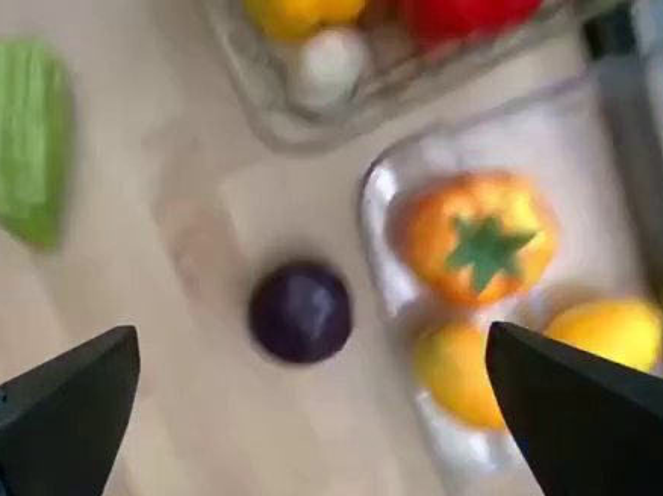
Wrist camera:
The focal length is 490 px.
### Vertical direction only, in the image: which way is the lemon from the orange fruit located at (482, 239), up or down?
Down

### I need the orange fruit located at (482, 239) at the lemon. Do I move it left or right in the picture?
Right

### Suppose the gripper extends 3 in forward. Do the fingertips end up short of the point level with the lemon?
Yep

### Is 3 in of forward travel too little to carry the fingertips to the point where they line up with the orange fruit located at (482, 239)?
Yep

